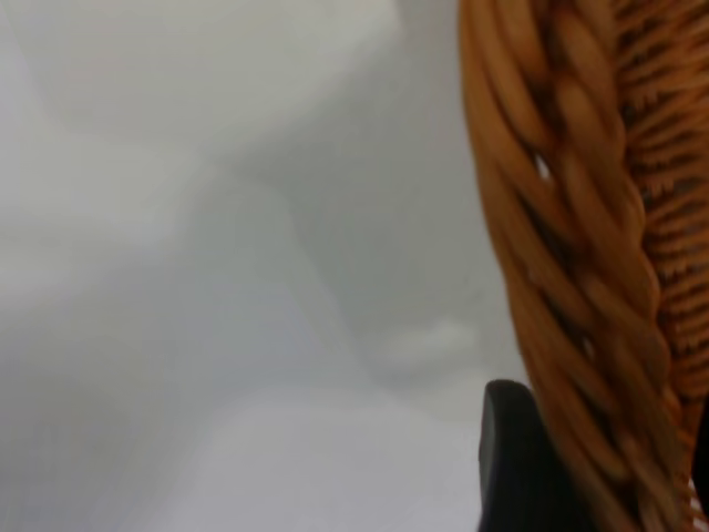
Input: Distance of the spot at pixel (x=202, y=454) from the lens, in m? Just the number.
Output: 0.206
Input: Which of these is closer to the viewer: the spot at pixel (x=451, y=239) or the spot at pixel (x=55, y=469)?
Output: spot at pixel (x=451, y=239)
Input: what is distance between the spot at pixel (x=109, y=20) and the spot at pixel (x=145, y=349)
(in m) Just the number.
Output: 0.087
Input: From the camera's viewpoint, is the spot at pixel (x=389, y=41) closer in than the spot at pixel (x=145, y=349)?
Output: yes
Input: What's the depth to the spot at pixel (x=224, y=267), in m? Just the number.
Output: 0.181
Input: Report the depth value at the spot at pixel (x=109, y=20). (in m) Just the number.
Output: 0.157
